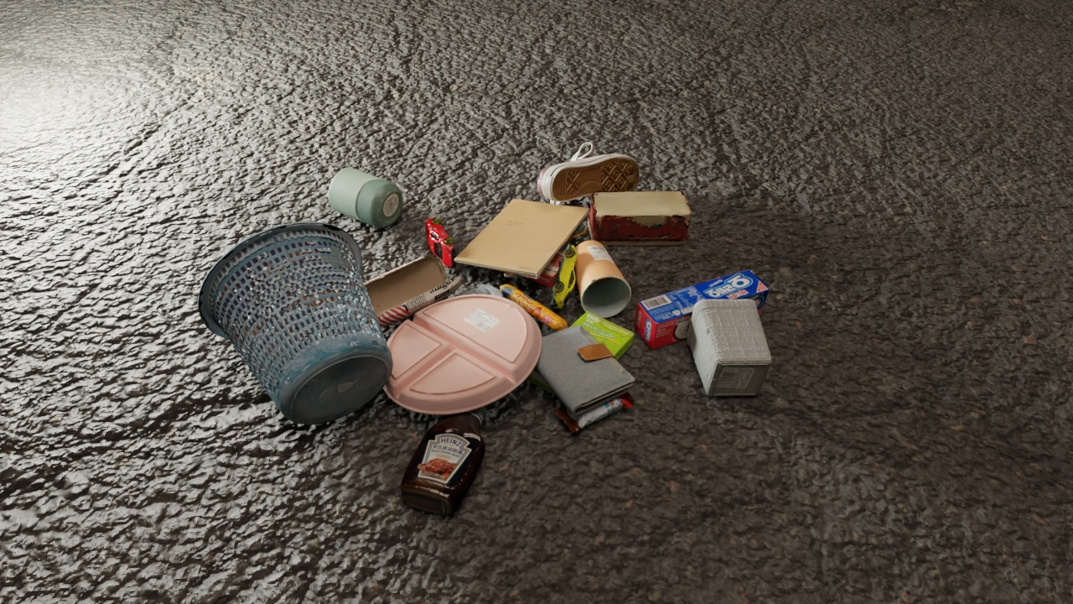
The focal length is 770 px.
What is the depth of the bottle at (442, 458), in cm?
96.6
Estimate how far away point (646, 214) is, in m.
1.296
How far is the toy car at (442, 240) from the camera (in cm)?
127.3
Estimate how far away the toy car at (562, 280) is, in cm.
119.7
